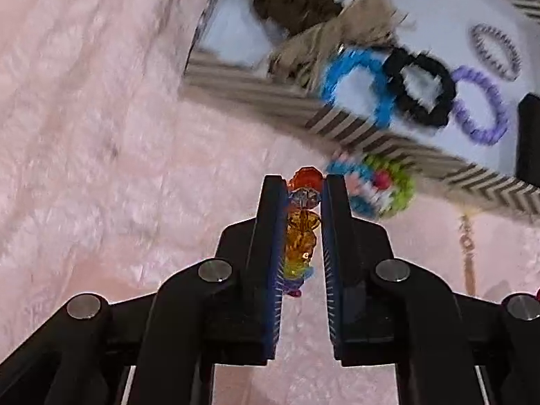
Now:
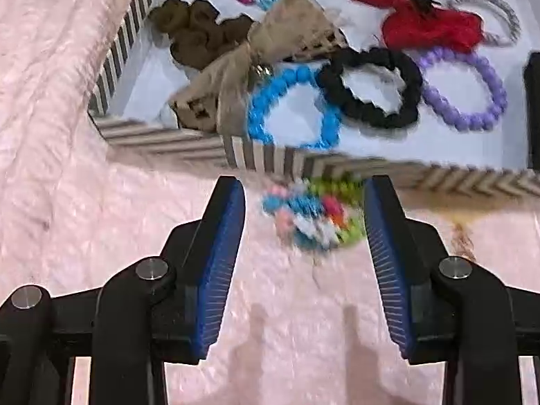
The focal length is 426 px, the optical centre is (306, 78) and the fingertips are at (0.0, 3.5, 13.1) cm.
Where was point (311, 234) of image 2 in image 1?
[372, 201]
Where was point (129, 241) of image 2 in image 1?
[206, 183]
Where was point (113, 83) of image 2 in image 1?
[207, 21]
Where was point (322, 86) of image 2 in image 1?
[388, 75]
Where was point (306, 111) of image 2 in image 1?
[364, 92]
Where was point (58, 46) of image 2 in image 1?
out of view
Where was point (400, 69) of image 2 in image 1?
[441, 78]
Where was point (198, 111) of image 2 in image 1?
[294, 72]
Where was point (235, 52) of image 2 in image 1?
[327, 25]
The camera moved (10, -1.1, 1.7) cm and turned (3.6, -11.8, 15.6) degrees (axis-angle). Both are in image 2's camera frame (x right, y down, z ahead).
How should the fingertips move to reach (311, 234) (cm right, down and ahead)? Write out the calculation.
In image 1: (372, 201)
Lens distortion: small
Corrected for the turn = (372, 201) rotated by (-3.6, 11.8, -15.6) degrees = (506, 202)
Shift in x = 506 - 311 = 195 px
Pixels from centre = 506 - 306 = 200 px
Depth = (focal length · move right - pixels from centre · move ahead) / shift = (426 · 10 - 200 · 1.7) / 195 = (4260 - 340) / 195 = 3920 / 195 = 20.1 cm
Right of the camera ≈ 0.3 cm
Down from the camera ≈ 7.7 cm
From the fingertips = (right, down, depth) - fingertips = (0.3, 7.7, 20.1) - (0.0, 3.5, 13.1) = (0.3, 4.2, 7.0) cm
Would the fingertips close on that exact spot? no
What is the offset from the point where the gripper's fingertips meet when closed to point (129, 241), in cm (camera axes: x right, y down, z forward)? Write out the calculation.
In image 1: (206, 183)
Lens distortion: too large to triangulate
Depth ≈ 19.5 cm
Right of the camera ≈ -9.1 cm
Down from the camera ≈ 8.5 cm
From the fingertips = (right, down, depth) - fingertips = (-9.1, 8.5, 19.5) - (0.0, 3.5, 13.1) = (-9.1, 5.0, 6.4) cm
Would the fingertips close on that exact spot? no
